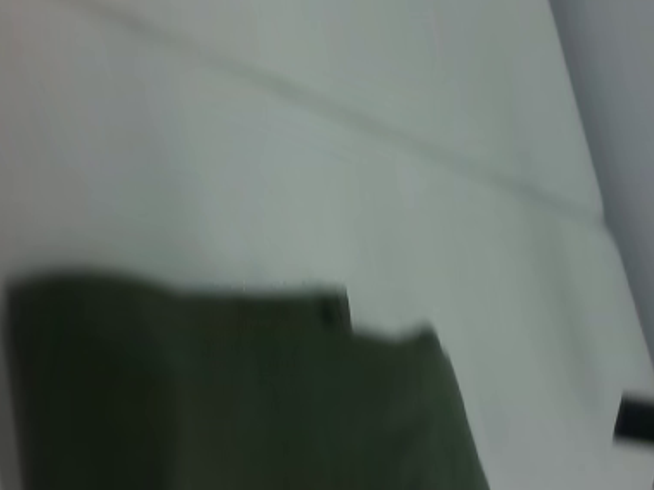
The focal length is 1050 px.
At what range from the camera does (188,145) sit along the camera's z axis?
46.6 centimetres

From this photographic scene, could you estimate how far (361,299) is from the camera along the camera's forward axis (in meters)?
0.54

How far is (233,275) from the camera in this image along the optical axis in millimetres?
460

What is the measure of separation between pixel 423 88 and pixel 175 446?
0.42 m

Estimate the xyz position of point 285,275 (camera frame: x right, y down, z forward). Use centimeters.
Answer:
(-1.9, 1.4, 49.3)

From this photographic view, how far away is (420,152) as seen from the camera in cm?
65.9

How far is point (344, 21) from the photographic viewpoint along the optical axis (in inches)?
25.01

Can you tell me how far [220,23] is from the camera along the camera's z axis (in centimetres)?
52.2

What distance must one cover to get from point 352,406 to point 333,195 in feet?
0.56

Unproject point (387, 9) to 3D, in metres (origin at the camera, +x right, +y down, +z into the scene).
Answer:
(0.039, -0.155, 0.694)

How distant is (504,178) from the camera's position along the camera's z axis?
763 millimetres

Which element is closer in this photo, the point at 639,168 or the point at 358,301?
the point at 358,301

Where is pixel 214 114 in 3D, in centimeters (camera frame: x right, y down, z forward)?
(-5.2, -6.1, 49.0)

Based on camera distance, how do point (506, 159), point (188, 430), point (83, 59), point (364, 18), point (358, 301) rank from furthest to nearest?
point (506, 159), point (364, 18), point (358, 301), point (83, 59), point (188, 430)

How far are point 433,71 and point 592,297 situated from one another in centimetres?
23.1

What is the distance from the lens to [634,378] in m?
0.84

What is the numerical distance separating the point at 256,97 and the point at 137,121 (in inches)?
3.84

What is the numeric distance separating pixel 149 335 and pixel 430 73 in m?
0.42

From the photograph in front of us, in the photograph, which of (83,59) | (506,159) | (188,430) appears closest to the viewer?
(188,430)

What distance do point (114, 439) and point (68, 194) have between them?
11.2cm

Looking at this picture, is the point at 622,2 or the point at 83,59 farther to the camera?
the point at 622,2

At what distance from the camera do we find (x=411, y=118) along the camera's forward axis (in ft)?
2.19
